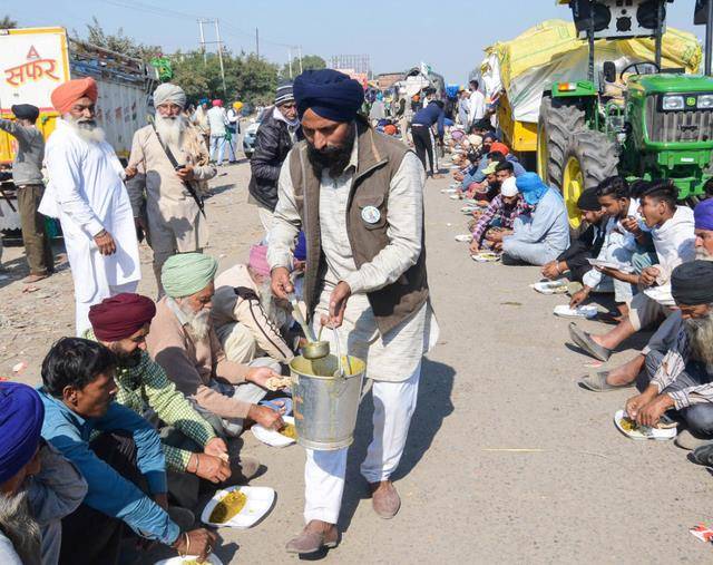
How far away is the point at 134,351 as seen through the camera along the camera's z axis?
3.29 m

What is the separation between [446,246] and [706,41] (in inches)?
147

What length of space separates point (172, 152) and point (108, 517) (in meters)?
3.60

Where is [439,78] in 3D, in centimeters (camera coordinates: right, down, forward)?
(398, -978, 3431)

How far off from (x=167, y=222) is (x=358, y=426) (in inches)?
97.2

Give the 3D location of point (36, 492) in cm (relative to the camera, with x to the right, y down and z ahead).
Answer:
(-104, 68, 232)

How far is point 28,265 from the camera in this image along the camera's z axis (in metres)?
9.53

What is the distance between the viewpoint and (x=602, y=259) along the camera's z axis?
5.94 meters

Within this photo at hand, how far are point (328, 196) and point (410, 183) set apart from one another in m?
0.36

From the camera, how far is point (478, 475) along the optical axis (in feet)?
12.3

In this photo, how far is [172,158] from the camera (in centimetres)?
575

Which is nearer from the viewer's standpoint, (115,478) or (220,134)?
(115,478)

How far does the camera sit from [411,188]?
298cm

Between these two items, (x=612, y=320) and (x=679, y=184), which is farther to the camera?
(x=679, y=184)

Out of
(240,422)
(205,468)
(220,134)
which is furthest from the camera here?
(220,134)

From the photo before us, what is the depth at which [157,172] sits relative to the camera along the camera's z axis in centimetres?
572

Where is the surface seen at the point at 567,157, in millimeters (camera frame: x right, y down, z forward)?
(2540, -1501, 8602)

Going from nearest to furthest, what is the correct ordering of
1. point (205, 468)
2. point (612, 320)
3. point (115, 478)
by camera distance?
point (115, 478) → point (205, 468) → point (612, 320)

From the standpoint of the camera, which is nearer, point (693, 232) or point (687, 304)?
point (687, 304)

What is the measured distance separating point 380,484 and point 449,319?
3005mm

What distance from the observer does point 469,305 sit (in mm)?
6688

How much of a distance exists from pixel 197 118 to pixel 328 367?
16.7m

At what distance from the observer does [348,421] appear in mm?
2859
